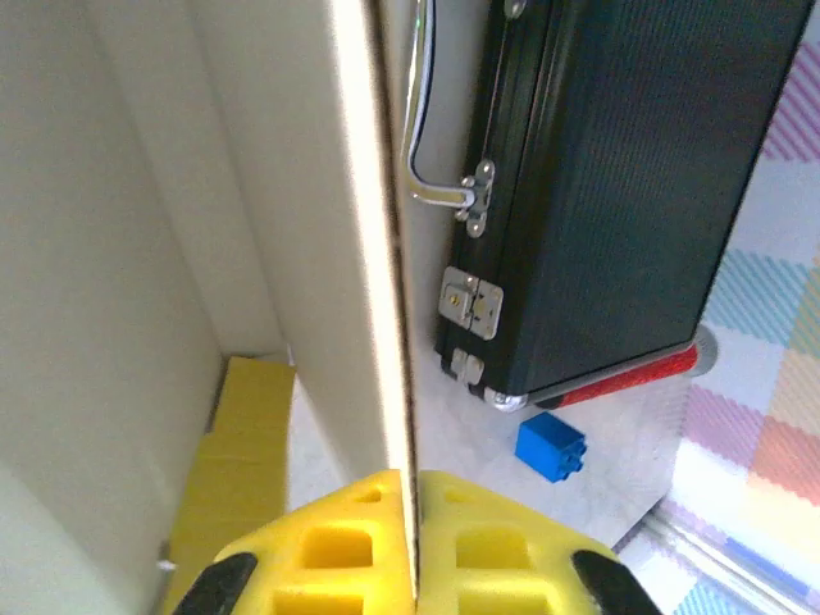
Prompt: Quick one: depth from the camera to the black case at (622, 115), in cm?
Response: 21.8 centimetres

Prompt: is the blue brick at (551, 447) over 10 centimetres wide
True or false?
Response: false

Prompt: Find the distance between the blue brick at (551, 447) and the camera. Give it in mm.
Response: 366 millimetres

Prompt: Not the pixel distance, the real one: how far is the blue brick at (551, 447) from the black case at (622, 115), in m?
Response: 0.237 metres

